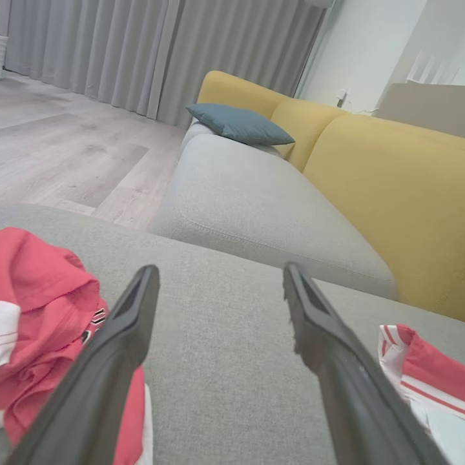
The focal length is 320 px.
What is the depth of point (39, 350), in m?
0.188
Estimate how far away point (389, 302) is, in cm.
50.0
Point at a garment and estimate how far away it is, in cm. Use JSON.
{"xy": [451, 381], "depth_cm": 29.0}
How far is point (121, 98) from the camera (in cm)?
339.7
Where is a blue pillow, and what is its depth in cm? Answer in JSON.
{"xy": [238, 124], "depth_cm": 162.4}
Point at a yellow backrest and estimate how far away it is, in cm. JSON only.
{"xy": [451, 194], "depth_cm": 70.1}
